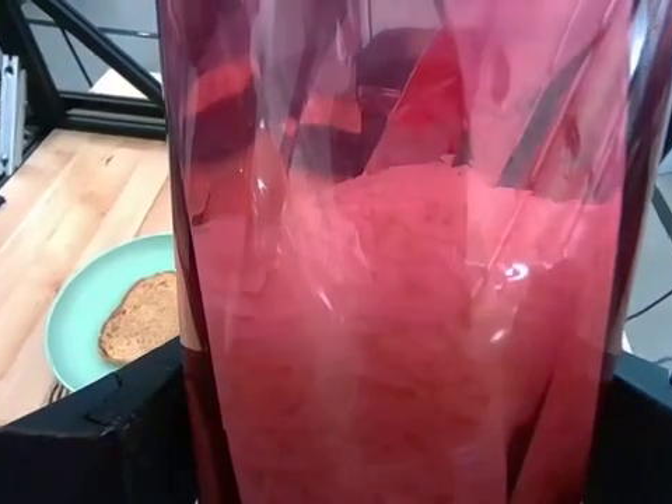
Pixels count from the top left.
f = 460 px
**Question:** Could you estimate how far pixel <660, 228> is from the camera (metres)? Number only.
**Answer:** 1.903

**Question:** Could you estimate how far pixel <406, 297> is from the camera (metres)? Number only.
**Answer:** 0.060

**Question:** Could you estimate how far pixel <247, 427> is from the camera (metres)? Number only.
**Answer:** 0.066

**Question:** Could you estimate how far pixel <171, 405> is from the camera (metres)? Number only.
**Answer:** 0.073

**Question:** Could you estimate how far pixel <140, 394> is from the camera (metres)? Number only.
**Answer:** 0.068

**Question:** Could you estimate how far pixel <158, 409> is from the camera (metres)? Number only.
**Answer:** 0.070

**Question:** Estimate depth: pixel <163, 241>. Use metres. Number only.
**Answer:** 0.492

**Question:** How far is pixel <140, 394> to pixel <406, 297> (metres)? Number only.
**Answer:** 0.042

